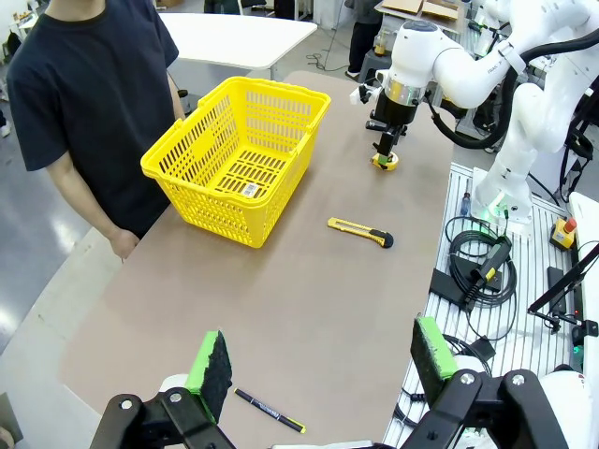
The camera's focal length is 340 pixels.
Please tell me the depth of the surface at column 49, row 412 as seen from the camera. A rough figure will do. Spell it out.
One thousand one hundred twenty-six millimetres.

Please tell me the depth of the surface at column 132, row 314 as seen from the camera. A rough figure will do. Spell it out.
Five hundred eighty-four millimetres.

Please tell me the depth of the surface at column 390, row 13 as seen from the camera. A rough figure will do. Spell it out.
One thousand eight hundred forty-three millimetres.

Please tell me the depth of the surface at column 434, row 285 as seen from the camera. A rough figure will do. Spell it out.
Seven hundred eighty-five millimetres.

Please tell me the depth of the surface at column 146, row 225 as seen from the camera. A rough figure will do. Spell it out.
Eight hundred seventy millimetres.

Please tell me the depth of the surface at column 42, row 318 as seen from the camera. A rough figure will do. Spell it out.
One thousand four hundred twenty-nine millimetres.

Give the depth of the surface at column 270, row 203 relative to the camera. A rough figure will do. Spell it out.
Five hundred seventy-three millimetres.

